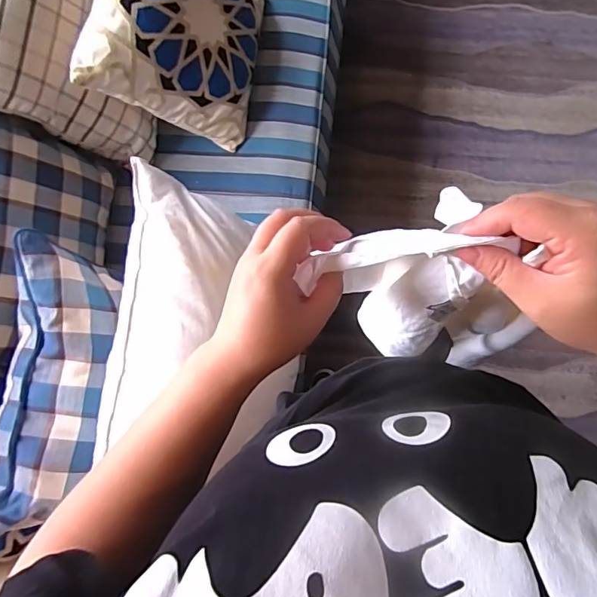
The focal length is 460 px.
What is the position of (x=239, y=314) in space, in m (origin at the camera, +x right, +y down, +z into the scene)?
(-0.039, 0.011, 0.343)

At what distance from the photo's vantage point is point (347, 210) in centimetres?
150.8

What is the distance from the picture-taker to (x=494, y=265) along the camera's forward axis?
10.22 inches

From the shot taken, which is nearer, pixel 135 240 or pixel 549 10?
pixel 135 240

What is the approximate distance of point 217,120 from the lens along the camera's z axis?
3.542 ft

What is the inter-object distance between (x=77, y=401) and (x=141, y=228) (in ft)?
1.02

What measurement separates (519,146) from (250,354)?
142.2 cm

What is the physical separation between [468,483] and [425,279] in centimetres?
17.5

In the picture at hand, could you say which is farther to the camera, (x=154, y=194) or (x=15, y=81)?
(x=15, y=81)

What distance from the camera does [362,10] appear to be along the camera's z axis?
139.2cm

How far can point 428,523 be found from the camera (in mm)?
207

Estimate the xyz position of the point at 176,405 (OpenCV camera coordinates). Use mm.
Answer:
(-82, 75, 347)

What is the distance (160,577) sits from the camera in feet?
0.73

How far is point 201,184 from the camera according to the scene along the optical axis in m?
1.13

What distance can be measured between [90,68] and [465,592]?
1005mm

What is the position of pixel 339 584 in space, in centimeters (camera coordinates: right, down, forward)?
(1.9, 11.8, 19.6)

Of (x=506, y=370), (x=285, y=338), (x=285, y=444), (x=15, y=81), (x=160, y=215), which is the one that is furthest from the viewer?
(x=506, y=370)

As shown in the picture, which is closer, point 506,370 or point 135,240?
point 135,240

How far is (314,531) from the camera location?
8.40 inches

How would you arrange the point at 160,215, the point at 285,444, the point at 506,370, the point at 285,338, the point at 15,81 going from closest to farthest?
1. the point at 285,444
2. the point at 285,338
3. the point at 160,215
4. the point at 15,81
5. the point at 506,370

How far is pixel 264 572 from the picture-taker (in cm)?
20.6

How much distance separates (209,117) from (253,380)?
87.1cm

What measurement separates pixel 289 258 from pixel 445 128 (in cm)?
133.6
